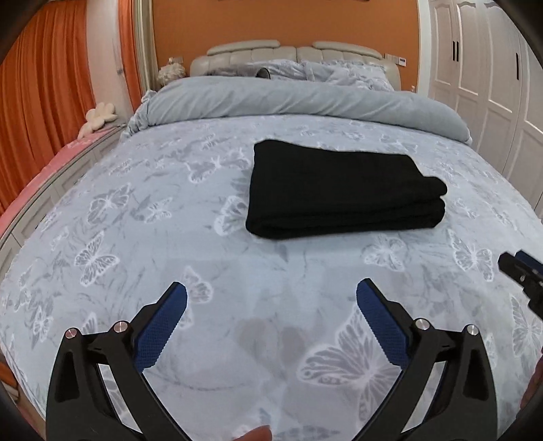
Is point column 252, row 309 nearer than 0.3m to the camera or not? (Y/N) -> Y
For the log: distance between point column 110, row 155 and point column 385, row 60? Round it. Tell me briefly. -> About 2.16m apart.
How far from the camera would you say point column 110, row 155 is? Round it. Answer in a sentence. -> The depth is 0.64m.
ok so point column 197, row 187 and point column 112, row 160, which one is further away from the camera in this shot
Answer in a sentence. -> Point column 112, row 160 is the more distant one.
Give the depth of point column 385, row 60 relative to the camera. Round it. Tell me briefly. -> About 1.25m.
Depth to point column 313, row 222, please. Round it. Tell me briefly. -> Depth: 0.25m.
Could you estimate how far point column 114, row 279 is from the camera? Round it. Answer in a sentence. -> I'd say 0.22m.
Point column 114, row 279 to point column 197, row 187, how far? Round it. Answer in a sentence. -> My estimate is 0.22m.
